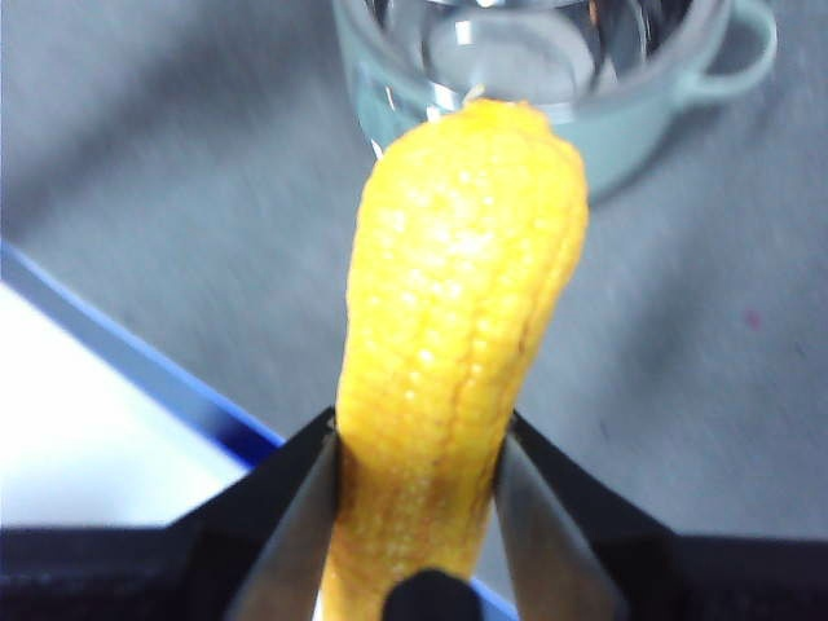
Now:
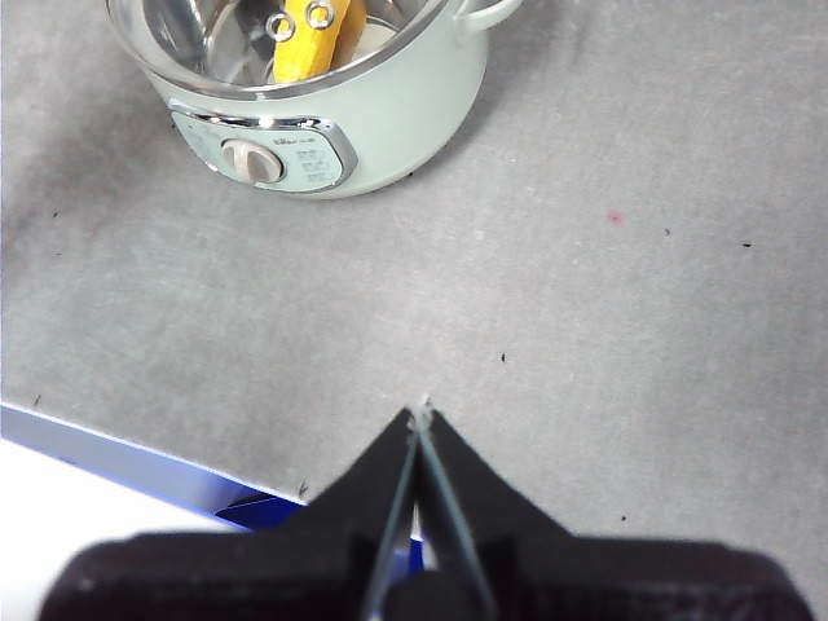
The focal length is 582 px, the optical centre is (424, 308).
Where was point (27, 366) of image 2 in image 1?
[124, 280]
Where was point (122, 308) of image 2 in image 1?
[233, 251]
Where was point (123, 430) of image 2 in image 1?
[208, 375]
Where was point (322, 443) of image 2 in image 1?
hidden
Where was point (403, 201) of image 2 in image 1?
hidden
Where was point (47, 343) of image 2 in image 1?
[149, 262]
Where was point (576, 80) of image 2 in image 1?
[750, 161]
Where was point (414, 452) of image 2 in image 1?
on the gripper
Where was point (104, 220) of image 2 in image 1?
[234, 153]
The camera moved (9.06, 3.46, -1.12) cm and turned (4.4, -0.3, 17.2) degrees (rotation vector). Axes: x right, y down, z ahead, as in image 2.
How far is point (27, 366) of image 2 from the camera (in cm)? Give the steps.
Match in image 1: (124, 280)
Lens distortion: small
Without the rotation = (124, 280) rotated by (-4.4, 0.3, -17.2) degrees = (138, 414)
Parallax in x = 138 - 27 = 111 px
Pixels from centre = 138 - 424 = -286 px
Depth = (focal length × move right - pixels from centre × move ahead) / parallax = (582 × 9.06 - (-286) × (-1.12)) / 111 = (5272.92 - 320.32) / 111 = 4952.6 / 111 = 44.6 cm
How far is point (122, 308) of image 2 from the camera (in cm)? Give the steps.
Match in image 1: (233, 251)
Lens distortion: small
Without the rotation = (233, 251) rotated by (-4.4, 0.3, -17.2) degrees = (235, 354)
Parallax in x = 235 - 122 = 113 px
Pixels from centre = 235 - 424 = -189 px
Depth = (focal length × move right - pixels from centre × move ahead) / parallax = (582 × 9.06 - (-189) × (-1.12)) / 113 = (5272.92 - 211.68) / 113 = 5061.24 / 113 = 44.8 cm
